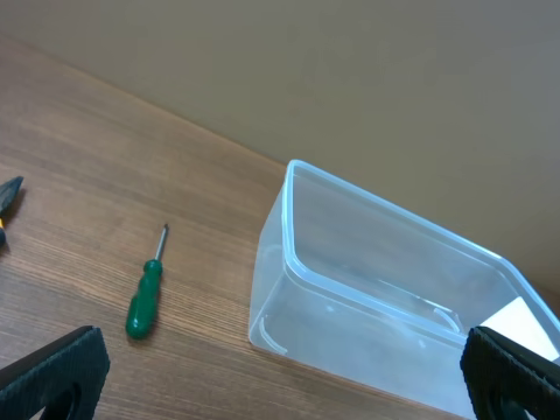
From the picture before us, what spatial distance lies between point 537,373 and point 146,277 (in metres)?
0.280

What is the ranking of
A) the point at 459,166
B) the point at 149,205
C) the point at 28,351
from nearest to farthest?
the point at 28,351 < the point at 149,205 < the point at 459,166

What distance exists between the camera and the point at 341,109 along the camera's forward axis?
58.3 centimetres

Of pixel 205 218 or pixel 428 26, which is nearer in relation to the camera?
pixel 205 218

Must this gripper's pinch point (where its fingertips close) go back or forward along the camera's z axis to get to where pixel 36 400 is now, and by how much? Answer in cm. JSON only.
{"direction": "back", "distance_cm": 2.4}

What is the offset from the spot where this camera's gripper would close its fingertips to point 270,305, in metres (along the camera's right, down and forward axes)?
(-0.008, 0.032, 0.169)

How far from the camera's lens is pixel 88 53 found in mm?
555

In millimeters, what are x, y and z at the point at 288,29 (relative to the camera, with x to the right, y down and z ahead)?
(12, -252, 528)

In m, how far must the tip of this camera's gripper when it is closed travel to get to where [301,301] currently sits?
0.164

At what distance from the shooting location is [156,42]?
0.545 metres

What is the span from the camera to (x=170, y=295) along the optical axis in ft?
1.013

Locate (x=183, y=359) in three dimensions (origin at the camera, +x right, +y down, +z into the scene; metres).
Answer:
(-0.068, 0.106, 0.269)

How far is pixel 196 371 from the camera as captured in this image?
0.875 feet

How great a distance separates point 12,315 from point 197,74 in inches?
16.70

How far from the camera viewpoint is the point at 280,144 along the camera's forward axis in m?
0.617

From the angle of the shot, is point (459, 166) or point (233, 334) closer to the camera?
point (233, 334)

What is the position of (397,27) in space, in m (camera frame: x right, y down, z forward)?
(0.162, -0.253, 0.518)

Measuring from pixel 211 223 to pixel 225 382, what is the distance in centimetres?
18.2

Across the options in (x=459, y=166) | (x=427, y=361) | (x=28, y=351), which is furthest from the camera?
(x=459, y=166)

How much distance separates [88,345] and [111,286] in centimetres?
22.1

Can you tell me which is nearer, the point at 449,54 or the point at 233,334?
the point at 233,334

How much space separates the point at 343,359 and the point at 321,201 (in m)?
0.160

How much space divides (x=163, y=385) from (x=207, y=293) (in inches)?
3.65

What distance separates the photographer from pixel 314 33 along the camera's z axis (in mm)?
528

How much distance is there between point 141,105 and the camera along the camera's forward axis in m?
0.560

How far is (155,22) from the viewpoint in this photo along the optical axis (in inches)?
20.92

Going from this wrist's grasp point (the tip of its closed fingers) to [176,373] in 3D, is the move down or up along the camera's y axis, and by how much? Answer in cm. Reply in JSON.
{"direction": "down", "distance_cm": 7.8}
